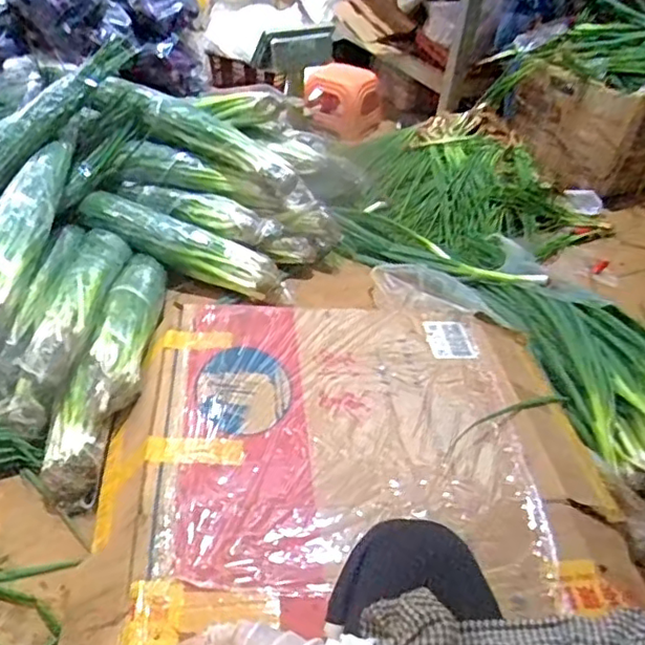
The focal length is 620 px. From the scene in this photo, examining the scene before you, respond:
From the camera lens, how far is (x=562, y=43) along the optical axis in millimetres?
1851

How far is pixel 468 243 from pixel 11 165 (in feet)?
3.77

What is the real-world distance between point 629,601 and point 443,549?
464 millimetres

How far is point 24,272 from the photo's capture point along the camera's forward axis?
3.720ft

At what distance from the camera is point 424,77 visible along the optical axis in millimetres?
2294

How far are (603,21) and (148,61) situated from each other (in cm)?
147.5

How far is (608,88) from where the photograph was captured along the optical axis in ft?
5.91

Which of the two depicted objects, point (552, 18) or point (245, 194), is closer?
point (245, 194)

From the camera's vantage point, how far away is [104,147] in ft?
4.90

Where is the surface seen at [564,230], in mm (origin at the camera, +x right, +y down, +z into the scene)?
(723, -275, 1876)

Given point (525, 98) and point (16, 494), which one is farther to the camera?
point (525, 98)

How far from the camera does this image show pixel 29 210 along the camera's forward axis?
1.21 m

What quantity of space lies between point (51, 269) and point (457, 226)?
107.3 centimetres

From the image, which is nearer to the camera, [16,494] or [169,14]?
[16,494]

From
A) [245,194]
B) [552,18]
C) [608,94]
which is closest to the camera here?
[245,194]

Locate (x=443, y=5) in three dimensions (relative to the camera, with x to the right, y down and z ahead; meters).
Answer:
(0.396, -1.040, 2.071)

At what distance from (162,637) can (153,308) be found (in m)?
0.66

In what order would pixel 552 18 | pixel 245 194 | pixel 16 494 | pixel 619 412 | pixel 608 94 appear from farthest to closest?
pixel 552 18 → pixel 608 94 → pixel 245 194 → pixel 619 412 → pixel 16 494

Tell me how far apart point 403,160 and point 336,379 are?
1055 mm

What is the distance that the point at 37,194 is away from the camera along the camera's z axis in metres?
1.26

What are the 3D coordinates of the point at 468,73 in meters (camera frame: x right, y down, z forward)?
(0.496, -0.846, 2.143)

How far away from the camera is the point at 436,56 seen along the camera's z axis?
2.20 meters

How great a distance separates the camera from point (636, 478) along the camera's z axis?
40.96 inches
